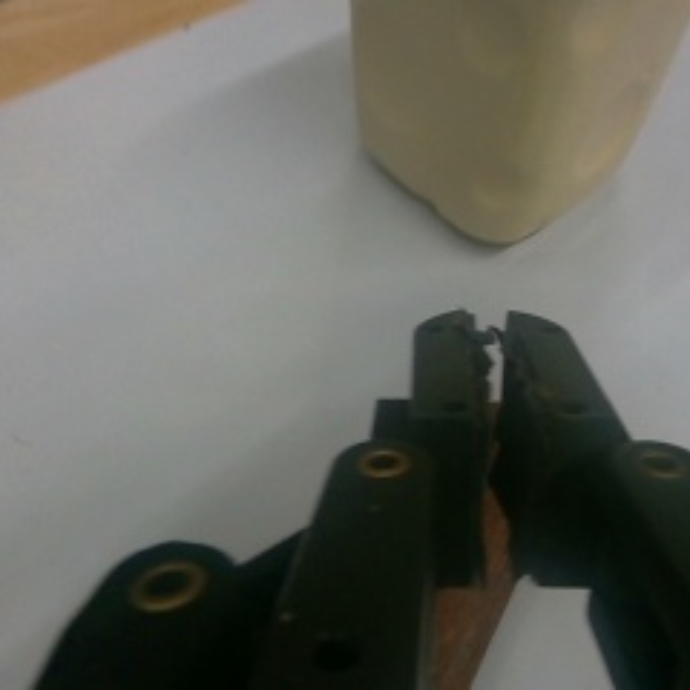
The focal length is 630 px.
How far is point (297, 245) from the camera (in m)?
0.215
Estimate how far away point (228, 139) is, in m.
0.237
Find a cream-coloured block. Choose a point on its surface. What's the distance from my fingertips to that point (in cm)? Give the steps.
Where the fingertips would meet: pixel (481, 386), depth ≈ 11.4 cm
Cream-coloured block: pixel (507, 84), depth ≈ 15.6 cm
Forward = object depth - fingertip depth = 15.6 - 11.4 = 4.2 cm
Right of the fingertips ≈ 1.0 cm
Down from the fingertips ≈ -7.3 cm
Straight-line distance = sqrt(forward^2 + right^2 + down^2) = sqrt(4.2^2 + 1.0^2 + (-7.3)^2) = 8.5 cm
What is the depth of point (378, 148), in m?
0.218
